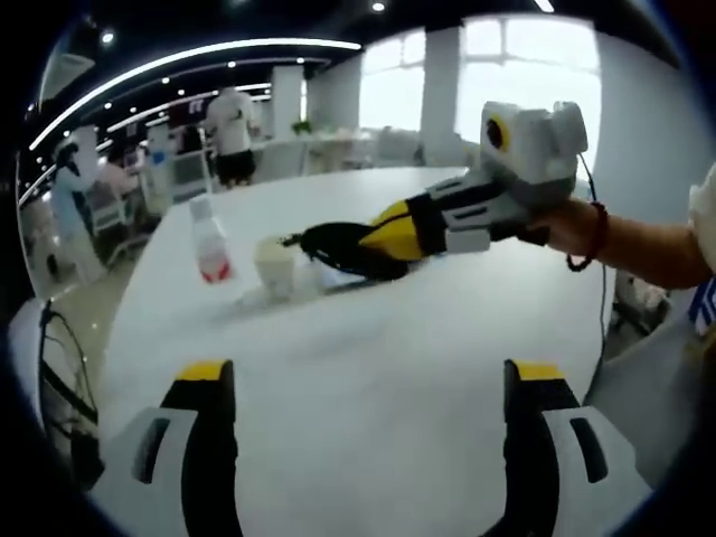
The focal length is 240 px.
[request] So how far away from us is the capped bottle at (207, 237) in this picture (millimeters)?
[reply] 243 mm or so.
[request] Checking: how far is the paper cup at (274, 266) from my camera right now (millimeters)?
[reply] Its depth is about 303 mm.
[request] how far is the spot at pixel (360, 179) from the capped bottle at (207, 237) in real life
(Unit: millimeters)
[reply] It's about 817 mm.
[request] I'd like to know which is nearer the camera: the spot at pixel (394, 140) or the spot at pixel (460, 165).
[reply] It looks like the spot at pixel (460, 165) is nearer.
[request] Give me the range from the camera to the white table at (369, 370). (Unit: millimeters)
[reply] Around 252 mm.
[request] Is it more than 7700 mm from the camera to the spot at pixel (284, 119)?
[reply] No.
[request] Would you say the spot at pixel (251, 301) is behind the spot at pixel (454, 85), depth-wise, from the camera's view?
[reply] No.
[request] Need depth of the spot at pixel (471, 273) from the camera. (Unit: millimeters)
[reply] Looks like 423 mm.
